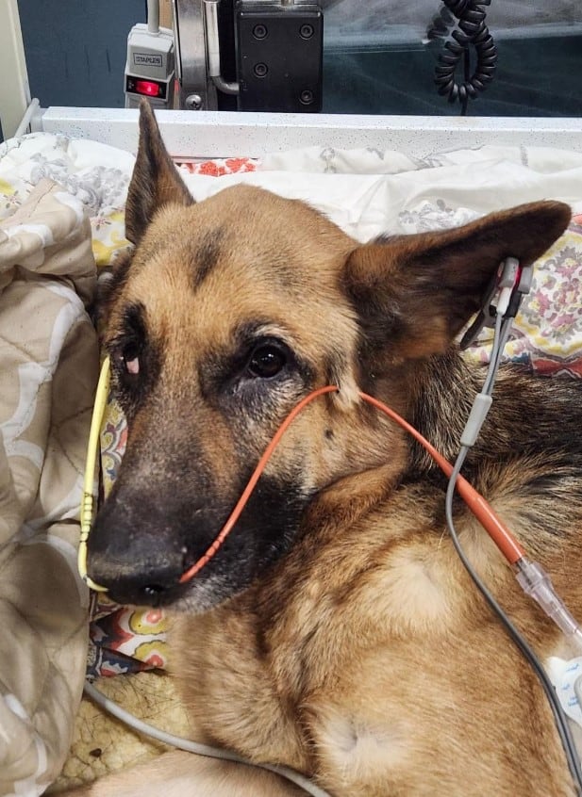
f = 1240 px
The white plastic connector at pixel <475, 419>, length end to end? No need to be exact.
3 cm
